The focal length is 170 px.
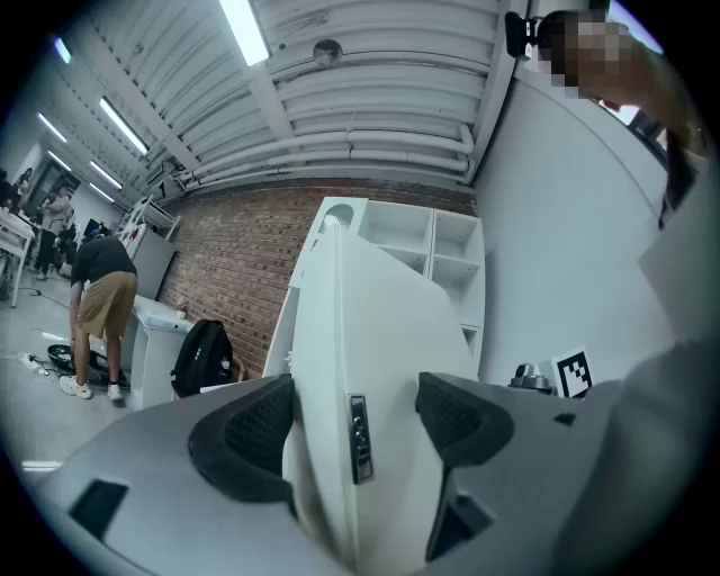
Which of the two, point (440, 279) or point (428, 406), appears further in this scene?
point (440, 279)

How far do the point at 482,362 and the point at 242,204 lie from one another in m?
2.763

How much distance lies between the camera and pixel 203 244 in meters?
1.622

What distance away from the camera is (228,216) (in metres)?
1.690

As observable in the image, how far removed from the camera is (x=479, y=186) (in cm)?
126.1

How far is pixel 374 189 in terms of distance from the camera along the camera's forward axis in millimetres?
1474

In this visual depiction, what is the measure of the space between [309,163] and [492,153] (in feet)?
5.667

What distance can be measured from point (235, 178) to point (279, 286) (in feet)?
5.784

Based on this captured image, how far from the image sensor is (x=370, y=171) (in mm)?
1488

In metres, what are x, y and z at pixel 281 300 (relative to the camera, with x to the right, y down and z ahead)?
(-0.593, 0.088, 1.229)

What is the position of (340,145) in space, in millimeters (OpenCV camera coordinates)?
(-174, -1298, 1261)

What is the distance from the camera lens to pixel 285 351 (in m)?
0.938

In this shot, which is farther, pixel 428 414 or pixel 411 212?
pixel 411 212

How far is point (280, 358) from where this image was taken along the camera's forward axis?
0.901 m

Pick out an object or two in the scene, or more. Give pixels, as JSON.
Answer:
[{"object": "panel", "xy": [370, 327]}]

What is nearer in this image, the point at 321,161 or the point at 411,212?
the point at 411,212

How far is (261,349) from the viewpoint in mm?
1127

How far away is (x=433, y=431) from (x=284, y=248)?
5.085 feet
